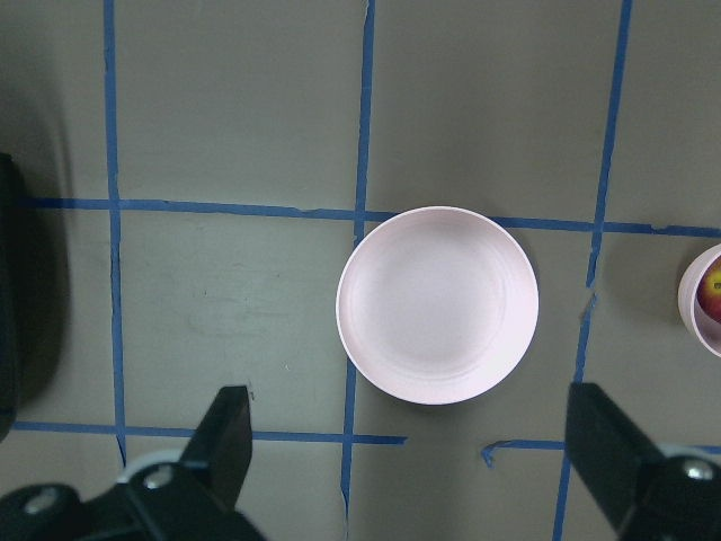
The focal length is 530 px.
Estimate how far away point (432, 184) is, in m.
0.519
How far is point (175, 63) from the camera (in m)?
0.494
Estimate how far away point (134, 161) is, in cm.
50.8
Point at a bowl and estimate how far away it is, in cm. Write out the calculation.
Position in the image: (436, 299)
Edge pixels: (336, 305), (537, 305)
Span in pixels = 537 - 336 = 201 px
True span ~ 19.7 cm
Depth = focal length * true span / span in pixels = 530 * 19.7 / 201 = 51.9 cm
